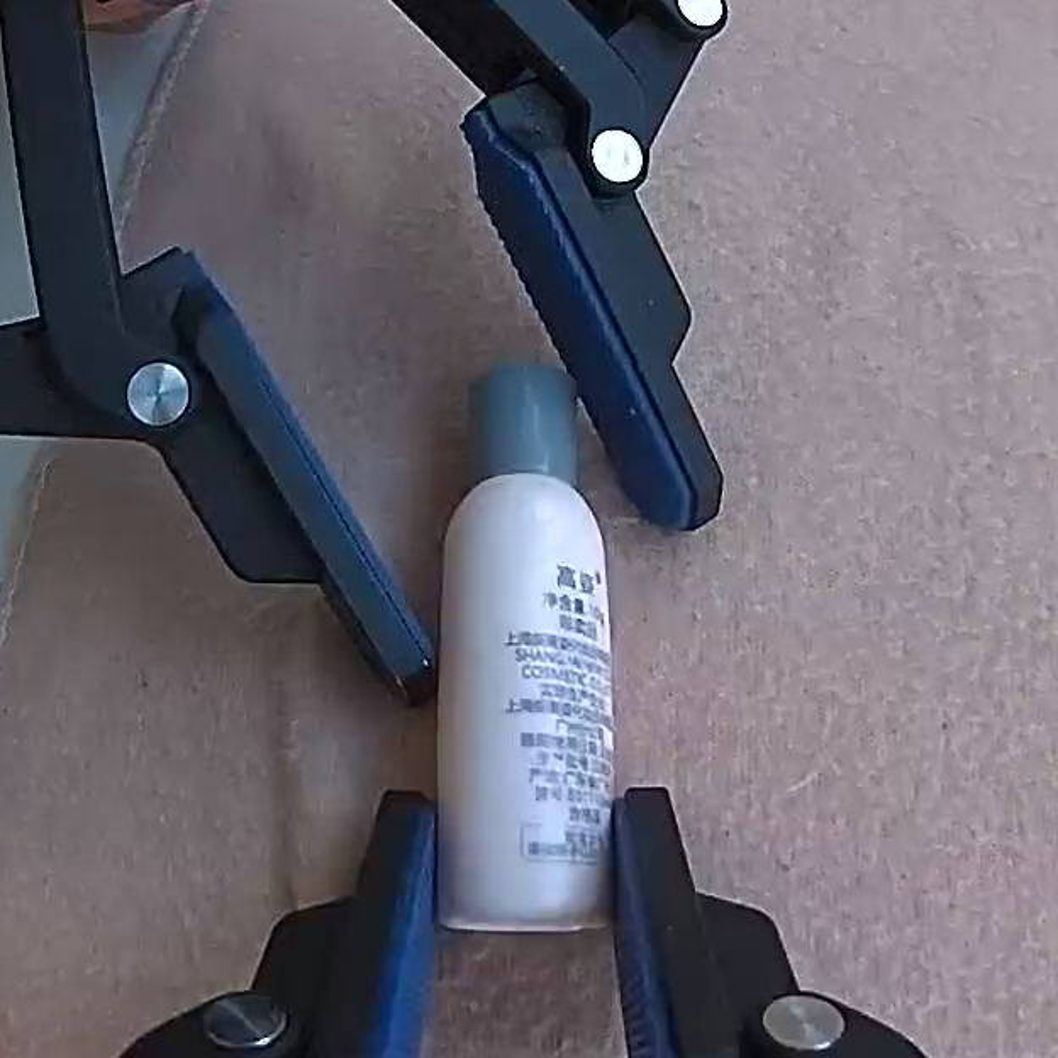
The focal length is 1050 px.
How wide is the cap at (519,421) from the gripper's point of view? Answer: 1.4 cm.
